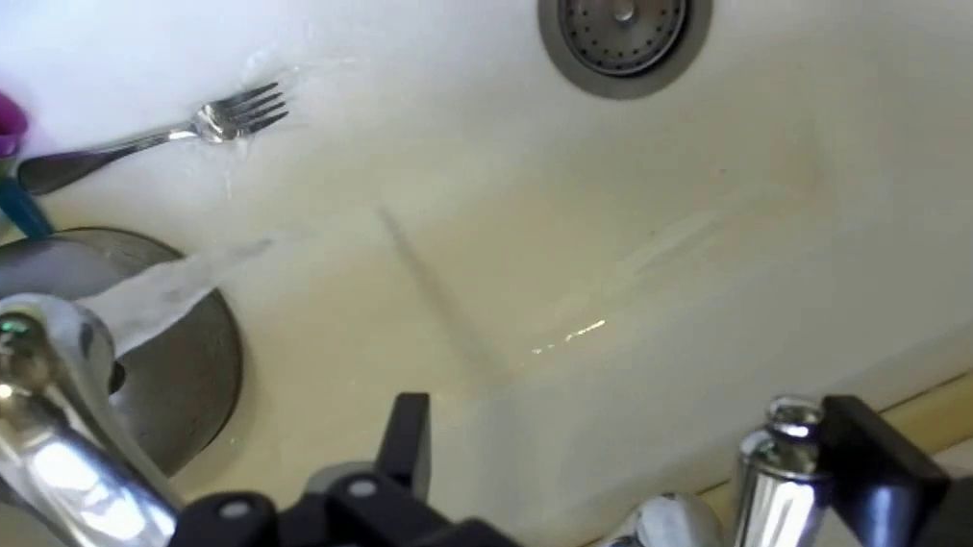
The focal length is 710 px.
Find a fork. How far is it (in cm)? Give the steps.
Location: (240, 113)
Edges: (21, 184), (284, 101)
Size in pixels = √((284 - 21)² + (184 - 101)²) = 276 px
Real size ≈ 20.1 cm
Distance = focal length · real size / size in pixels = 710 · 20.1 / 276 = 51.7 cm
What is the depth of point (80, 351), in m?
0.149
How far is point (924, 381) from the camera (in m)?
0.353
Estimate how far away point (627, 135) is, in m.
0.475
